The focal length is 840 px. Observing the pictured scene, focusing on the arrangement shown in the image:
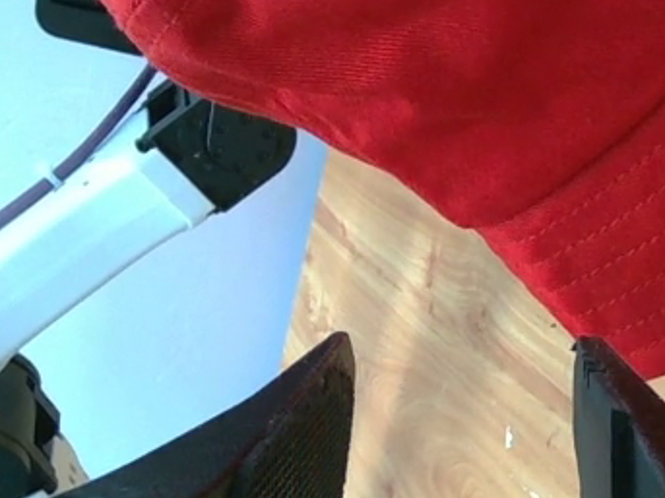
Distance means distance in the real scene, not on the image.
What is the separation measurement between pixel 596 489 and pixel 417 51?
0.075m

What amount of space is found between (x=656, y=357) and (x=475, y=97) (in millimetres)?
67

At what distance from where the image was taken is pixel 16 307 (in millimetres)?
488

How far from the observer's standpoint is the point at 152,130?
453 millimetres

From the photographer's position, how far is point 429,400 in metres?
0.578

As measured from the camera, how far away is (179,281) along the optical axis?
927 millimetres

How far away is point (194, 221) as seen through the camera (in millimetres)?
472

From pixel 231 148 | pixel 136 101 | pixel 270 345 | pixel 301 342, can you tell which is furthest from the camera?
pixel 270 345

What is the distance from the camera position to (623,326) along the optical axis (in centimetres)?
16.5

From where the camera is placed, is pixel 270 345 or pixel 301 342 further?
pixel 270 345

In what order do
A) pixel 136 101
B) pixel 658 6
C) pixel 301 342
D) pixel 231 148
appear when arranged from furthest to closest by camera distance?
pixel 301 342 → pixel 136 101 → pixel 231 148 → pixel 658 6

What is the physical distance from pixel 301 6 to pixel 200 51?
0.87 inches

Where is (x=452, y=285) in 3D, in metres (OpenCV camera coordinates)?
(0.084, 0.025, 0.569)

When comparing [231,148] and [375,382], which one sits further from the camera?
[375,382]

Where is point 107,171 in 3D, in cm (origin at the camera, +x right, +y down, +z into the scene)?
(-11.2, -4.0, 46.0)

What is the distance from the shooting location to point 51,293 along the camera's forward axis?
487 millimetres

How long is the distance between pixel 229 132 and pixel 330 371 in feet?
1.085

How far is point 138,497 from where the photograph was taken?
3.20 inches

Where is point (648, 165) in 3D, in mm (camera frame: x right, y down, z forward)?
(57, -15, 144)

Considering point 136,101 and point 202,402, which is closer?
point 136,101

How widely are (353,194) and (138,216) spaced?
34.6 centimetres

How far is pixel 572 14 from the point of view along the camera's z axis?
0.129 meters

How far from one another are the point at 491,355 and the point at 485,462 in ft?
0.210
